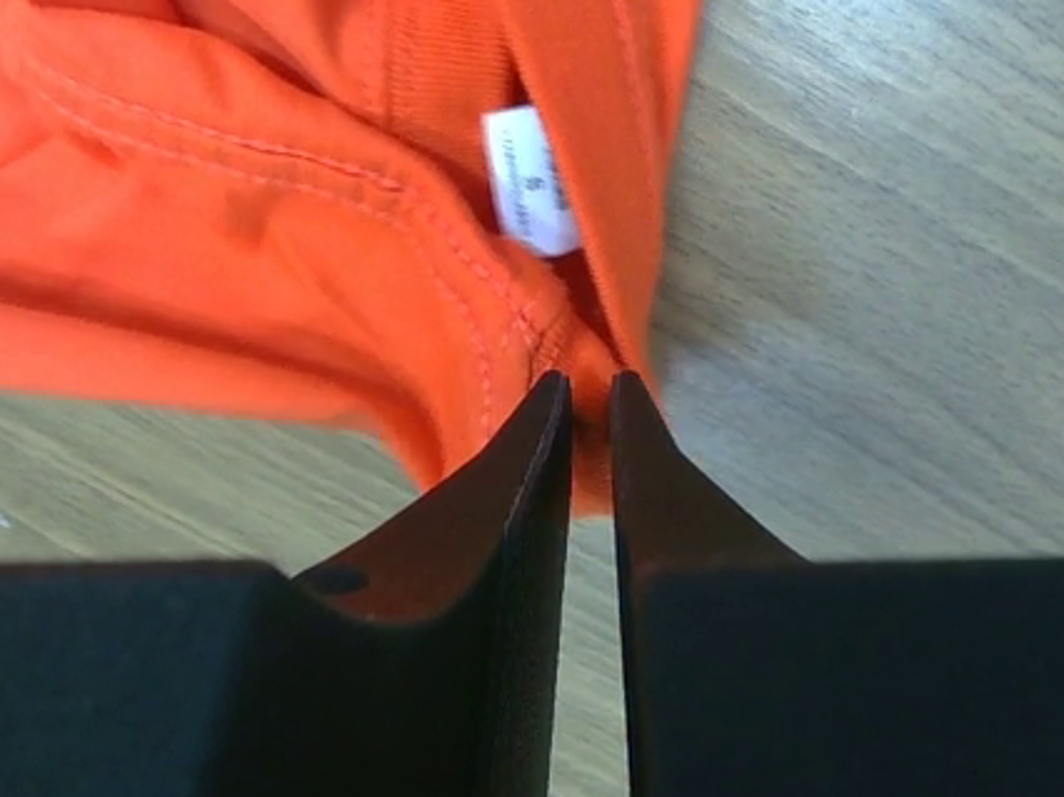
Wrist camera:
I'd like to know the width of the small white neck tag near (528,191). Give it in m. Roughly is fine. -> 0.01 m
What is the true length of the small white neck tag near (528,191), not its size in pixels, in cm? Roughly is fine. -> 3 cm
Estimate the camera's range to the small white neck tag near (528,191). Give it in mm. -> 168 mm
